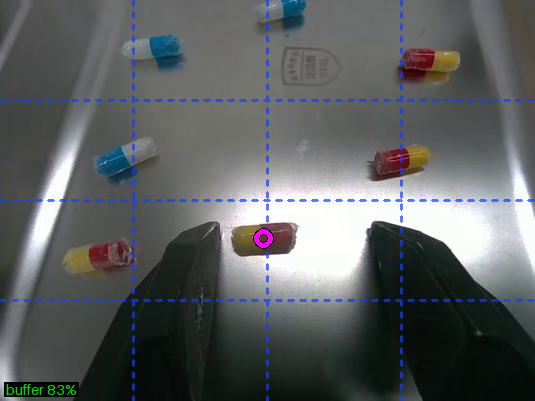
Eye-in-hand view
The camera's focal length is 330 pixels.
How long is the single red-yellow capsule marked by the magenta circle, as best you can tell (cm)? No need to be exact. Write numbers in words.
two centimetres
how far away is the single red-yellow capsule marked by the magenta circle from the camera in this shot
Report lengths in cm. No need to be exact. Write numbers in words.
ten centimetres
